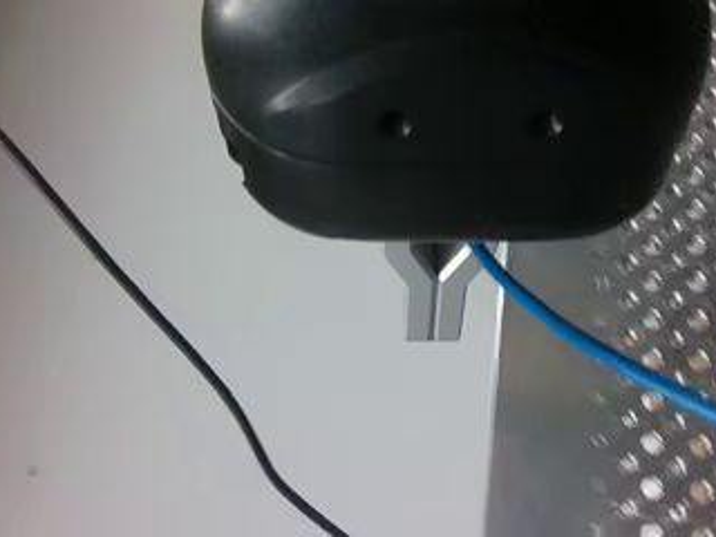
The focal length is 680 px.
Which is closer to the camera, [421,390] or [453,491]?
[453,491]

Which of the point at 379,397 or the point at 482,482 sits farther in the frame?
the point at 379,397

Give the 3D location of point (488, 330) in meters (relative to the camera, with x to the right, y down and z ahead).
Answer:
(0.068, 0.032, 0.350)

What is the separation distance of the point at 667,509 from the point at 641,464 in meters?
0.021

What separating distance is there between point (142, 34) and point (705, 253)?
44.4 centimetres

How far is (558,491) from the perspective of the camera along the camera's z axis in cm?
30.6

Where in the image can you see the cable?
[618, 361]

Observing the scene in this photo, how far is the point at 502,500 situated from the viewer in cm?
31.2

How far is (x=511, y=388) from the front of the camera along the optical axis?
0.332 m

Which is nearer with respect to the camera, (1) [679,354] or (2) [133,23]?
(1) [679,354]

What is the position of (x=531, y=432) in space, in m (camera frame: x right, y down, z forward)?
(0.083, 0.079, 0.320)

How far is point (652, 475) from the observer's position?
0.296 metres

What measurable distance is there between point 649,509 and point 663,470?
0.018m

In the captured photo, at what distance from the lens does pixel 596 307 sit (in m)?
0.335

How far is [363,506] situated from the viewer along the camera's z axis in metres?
0.333

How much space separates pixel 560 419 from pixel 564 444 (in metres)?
0.012

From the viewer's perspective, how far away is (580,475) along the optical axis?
30.5cm

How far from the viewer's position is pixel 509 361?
1.109ft
